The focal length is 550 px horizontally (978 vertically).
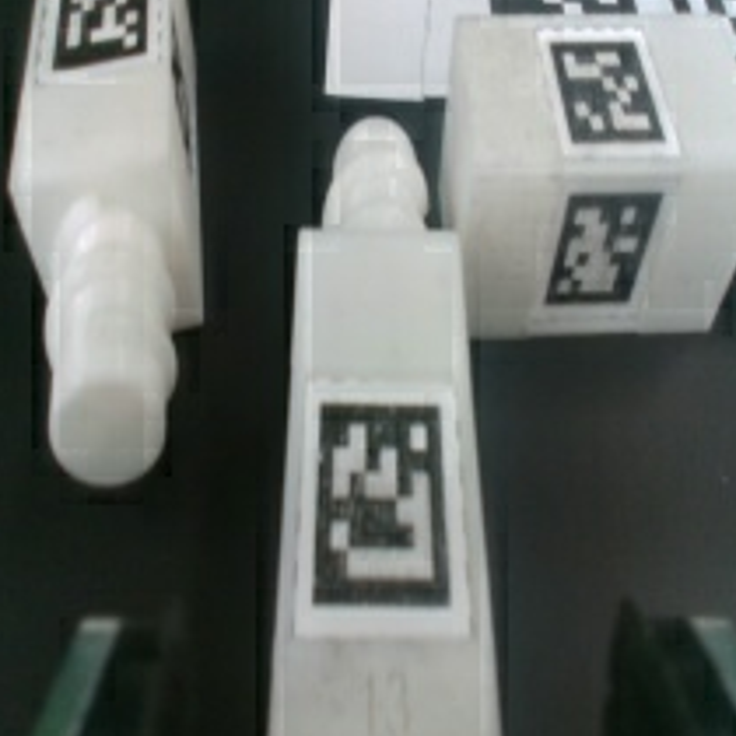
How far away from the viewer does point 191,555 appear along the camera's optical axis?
113 mm

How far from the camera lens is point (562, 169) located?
10.9cm

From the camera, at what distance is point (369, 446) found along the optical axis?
0.283 feet

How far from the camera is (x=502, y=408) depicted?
125 mm

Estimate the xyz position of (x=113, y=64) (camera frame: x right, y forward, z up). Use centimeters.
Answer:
(-5.5, 12.1, 3.7)

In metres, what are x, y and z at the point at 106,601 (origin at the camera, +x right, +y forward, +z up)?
(-0.051, 0.109, -0.026)

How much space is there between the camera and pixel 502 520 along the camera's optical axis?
0.115 metres

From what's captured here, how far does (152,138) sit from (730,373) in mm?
131

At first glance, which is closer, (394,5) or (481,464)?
(481,464)

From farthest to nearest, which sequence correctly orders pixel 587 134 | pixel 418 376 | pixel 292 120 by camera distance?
pixel 292 120
pixel 587 134
pixel 418 376

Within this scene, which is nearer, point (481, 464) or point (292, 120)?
point (481, 464)

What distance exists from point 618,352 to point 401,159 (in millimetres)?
58

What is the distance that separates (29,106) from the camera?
0.115 meters

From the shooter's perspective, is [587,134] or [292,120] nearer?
[587,134]

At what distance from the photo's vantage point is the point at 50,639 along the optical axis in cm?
10.7

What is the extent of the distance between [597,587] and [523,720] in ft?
0.074

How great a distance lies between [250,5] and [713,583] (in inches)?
6.13

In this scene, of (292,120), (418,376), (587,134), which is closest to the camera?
(418,376)

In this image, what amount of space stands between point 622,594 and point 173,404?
9.7cm

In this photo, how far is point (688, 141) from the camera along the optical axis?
0.369 ft

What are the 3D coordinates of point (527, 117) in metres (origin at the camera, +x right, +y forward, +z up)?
(0.033, 0.115, 0.029)

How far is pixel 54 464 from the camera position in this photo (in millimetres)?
120

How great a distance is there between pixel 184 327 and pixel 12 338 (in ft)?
0.132
